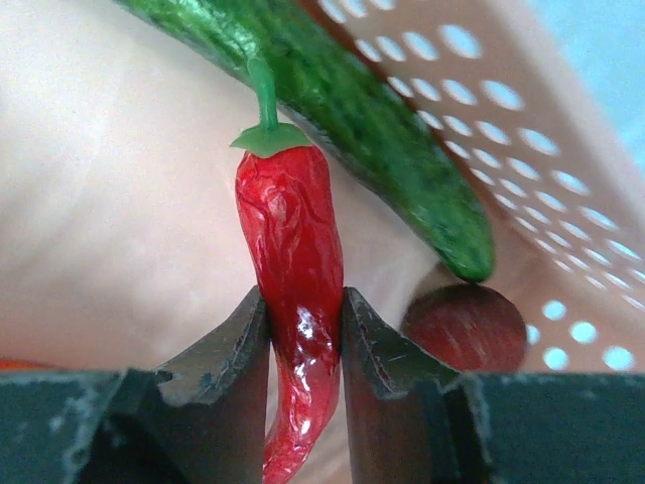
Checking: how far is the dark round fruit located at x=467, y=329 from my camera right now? Around 161 mm.
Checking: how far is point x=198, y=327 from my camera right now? Around 172 mm.
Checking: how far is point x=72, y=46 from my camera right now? Around 126 mm.
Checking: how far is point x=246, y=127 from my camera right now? Around 147 mm.
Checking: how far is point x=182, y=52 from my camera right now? Around 134 mm.
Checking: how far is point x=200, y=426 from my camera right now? Around 49 mm.
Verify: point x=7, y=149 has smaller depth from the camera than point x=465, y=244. yes
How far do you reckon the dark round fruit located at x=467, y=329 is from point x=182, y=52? ~136 mm
